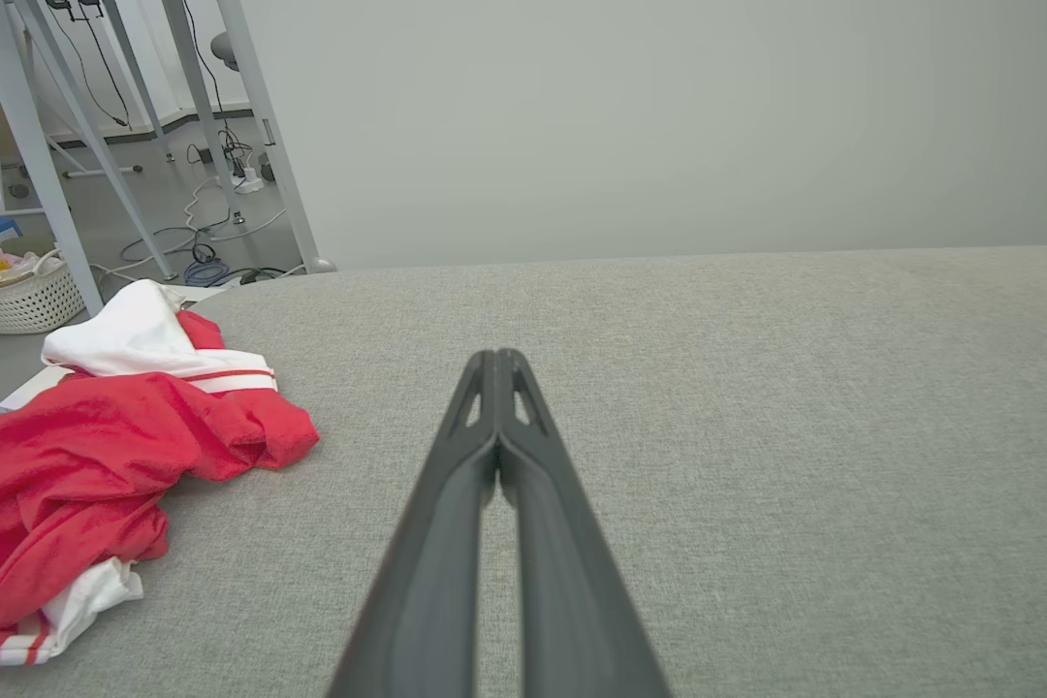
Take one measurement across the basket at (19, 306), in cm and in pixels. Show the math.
True size ~ 12.6 cm
Endpoints: (7, 281), (32, 333)
Size in pixels = sqrt((32 - 7)**2 + (333 - 281)**2) = 58 px
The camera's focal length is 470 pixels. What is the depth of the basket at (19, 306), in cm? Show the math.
Depth = focal length * true size / size in pixels = 470 * 12.6 / 58 = 102.1 cm
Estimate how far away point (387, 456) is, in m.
0.277
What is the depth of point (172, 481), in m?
0.244
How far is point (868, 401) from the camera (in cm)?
27.4
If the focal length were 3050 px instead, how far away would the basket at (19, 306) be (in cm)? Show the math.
Depth = focal length * true size / size in pixels = 3050 * 12.6 / 58 = 662.6 cm
